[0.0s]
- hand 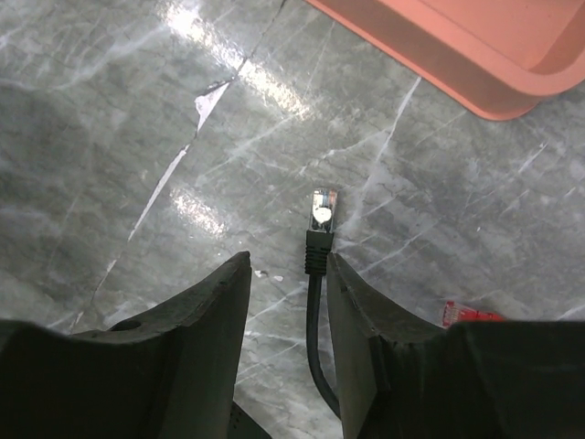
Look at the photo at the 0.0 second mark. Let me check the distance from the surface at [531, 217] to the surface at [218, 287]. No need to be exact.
My estimate is 15 centimeters.
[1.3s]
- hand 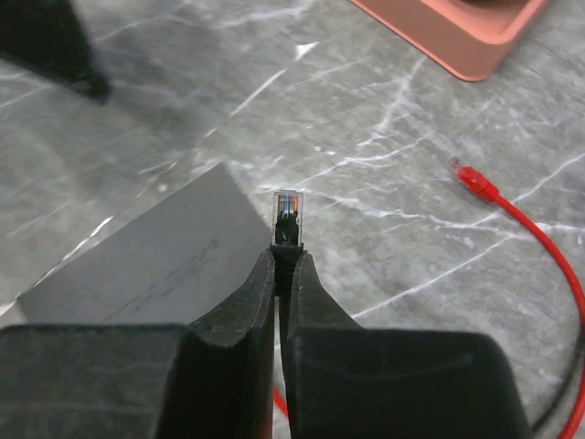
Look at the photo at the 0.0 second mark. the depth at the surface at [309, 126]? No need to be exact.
Approximately 17 centimeters.
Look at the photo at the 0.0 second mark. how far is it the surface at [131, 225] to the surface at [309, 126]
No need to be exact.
My estimate is 11 centimeters.
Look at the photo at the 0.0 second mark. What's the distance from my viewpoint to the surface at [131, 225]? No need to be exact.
Maybe 19 centimeters.
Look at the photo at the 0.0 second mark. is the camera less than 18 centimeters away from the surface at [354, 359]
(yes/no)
yes
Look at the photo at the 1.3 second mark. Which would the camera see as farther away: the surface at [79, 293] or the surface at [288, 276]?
My answer is the surface at [79, 293].
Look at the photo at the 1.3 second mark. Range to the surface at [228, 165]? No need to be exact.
Roughly 27 centimeters from the viewpoint.
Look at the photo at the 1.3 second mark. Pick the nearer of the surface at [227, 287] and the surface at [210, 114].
The surface at [227, 287] is closer.
